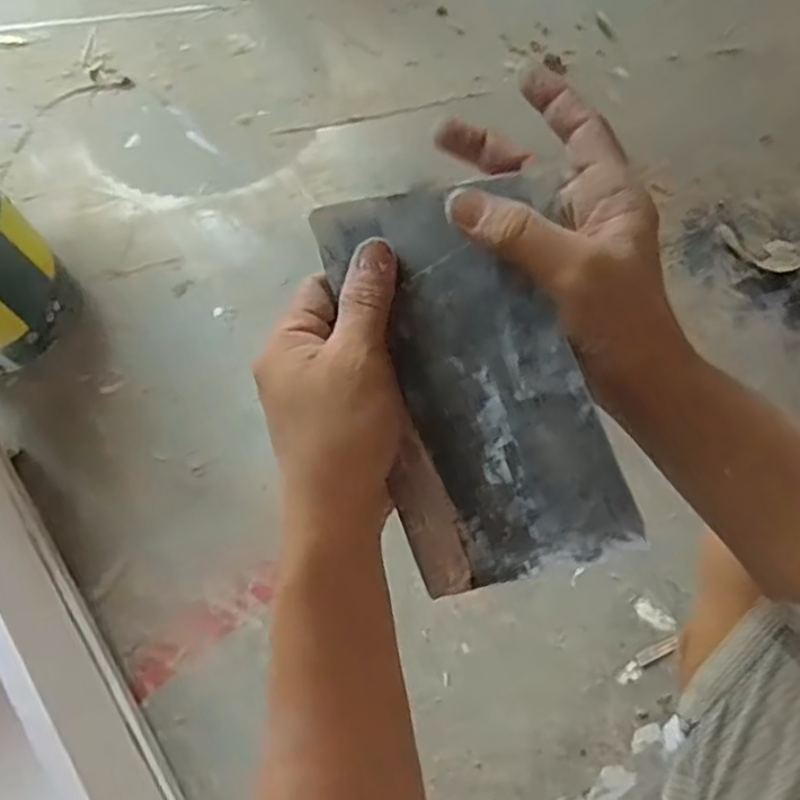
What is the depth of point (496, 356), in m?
0.306
